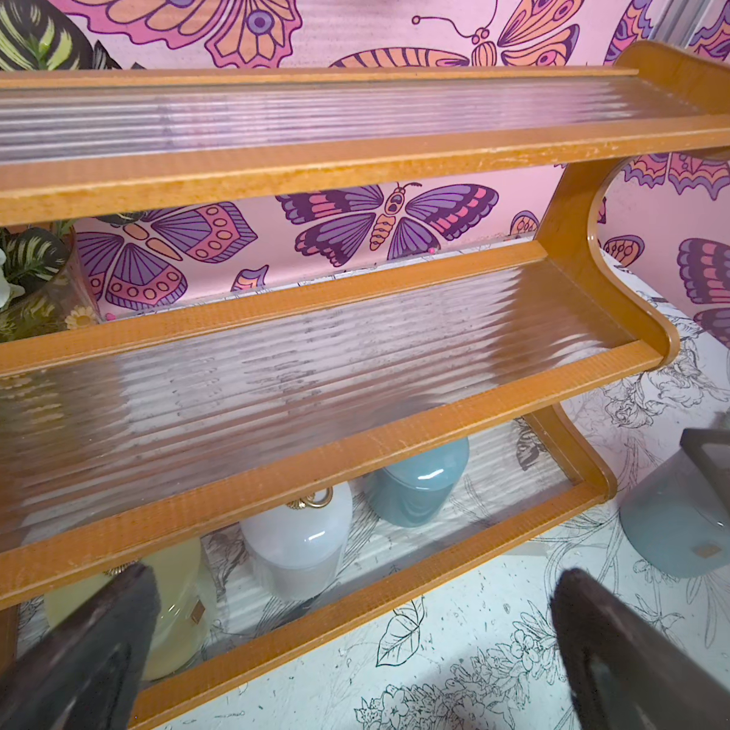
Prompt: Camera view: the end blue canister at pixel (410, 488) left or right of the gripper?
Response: right

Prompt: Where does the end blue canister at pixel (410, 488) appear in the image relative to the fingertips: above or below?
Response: Above

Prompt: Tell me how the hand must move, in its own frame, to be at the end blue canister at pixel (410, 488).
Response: Right 3.8 cm, down 12.3 cm, forward 16.1 cm

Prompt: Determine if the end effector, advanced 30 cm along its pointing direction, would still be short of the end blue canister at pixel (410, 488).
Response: Nope

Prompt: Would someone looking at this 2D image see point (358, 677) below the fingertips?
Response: Yep

